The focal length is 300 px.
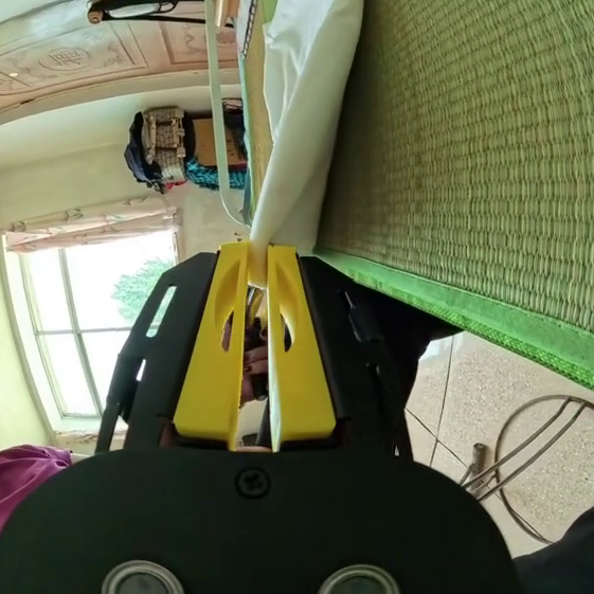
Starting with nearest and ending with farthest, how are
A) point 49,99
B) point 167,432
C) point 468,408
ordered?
point 167,432 < point 468,408 < point 49,99

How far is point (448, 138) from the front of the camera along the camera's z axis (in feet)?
0.498

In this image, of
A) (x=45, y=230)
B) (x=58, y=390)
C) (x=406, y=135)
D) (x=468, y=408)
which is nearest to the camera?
(x=406, y=135)

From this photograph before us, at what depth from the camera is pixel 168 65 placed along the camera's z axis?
1338 millimetres

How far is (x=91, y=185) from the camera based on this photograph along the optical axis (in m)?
2.324

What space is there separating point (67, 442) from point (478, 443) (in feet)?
14.531

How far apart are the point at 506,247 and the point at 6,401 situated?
4.208 m

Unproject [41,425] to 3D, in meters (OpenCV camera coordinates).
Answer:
(-3.306, 1.883, 2.876)

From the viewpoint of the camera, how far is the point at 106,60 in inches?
42.75

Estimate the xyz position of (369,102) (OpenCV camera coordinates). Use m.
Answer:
(0.068, -0.165, 0.220)

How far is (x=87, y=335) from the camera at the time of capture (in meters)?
2.991

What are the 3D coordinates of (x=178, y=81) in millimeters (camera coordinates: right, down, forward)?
(-741, -1387, 1486)

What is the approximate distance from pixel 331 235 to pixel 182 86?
1.896 m

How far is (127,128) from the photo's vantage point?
6.559ft

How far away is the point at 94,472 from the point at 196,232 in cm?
292.4

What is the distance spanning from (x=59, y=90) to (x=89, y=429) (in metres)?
3.869

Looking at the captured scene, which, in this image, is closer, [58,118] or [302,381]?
[302,381]

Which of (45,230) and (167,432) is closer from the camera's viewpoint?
(167,432)

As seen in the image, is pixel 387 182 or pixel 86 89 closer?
pixel 387 182

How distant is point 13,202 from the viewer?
6.895ft

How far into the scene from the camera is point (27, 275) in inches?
100.79

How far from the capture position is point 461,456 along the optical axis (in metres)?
0.921

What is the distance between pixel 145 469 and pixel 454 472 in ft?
4.140
